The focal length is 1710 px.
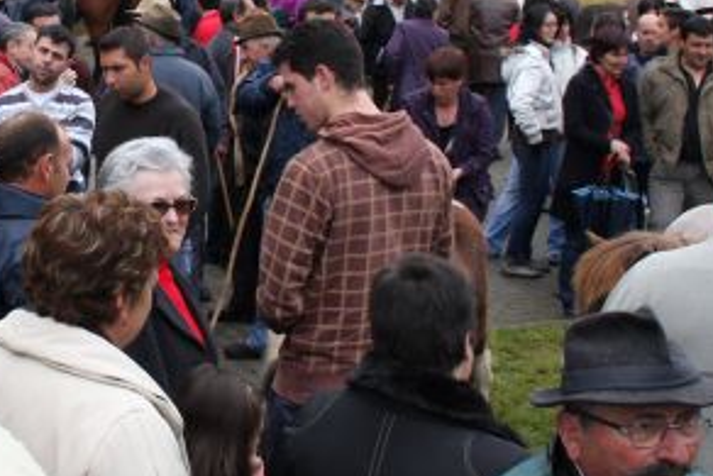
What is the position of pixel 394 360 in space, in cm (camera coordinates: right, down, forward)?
(9, 28, 404)

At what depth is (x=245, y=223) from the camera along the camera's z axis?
9.46 m

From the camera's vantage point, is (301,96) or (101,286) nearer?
(101,286)

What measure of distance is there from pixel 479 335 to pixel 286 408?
0.79 meters

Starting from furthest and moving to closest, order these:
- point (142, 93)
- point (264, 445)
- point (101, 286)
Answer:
point (142, 93) → point (264, 445) → point (101, 286)

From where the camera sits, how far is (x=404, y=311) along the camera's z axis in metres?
4.01

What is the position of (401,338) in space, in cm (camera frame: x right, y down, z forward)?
(10, 23, 401)

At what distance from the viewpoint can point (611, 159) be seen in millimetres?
10773

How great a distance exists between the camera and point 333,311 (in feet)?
19.0

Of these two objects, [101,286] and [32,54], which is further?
[32,54]

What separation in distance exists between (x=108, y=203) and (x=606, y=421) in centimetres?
148

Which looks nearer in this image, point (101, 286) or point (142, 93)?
point (101, 286)

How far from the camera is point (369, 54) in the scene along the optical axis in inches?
577

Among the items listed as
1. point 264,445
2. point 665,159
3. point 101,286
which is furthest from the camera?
point 665,159

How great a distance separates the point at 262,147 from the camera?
9.92 m

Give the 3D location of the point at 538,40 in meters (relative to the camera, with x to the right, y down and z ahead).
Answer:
(1.23, -1.35, 11.81)

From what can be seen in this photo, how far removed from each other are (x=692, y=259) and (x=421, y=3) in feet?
26.0

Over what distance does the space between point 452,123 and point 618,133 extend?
1.20 m

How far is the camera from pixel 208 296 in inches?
406

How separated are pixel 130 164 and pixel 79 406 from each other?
188cm

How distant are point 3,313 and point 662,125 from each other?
18.4 feet

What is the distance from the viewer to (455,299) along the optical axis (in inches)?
160

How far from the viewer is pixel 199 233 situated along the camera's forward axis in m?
8.74
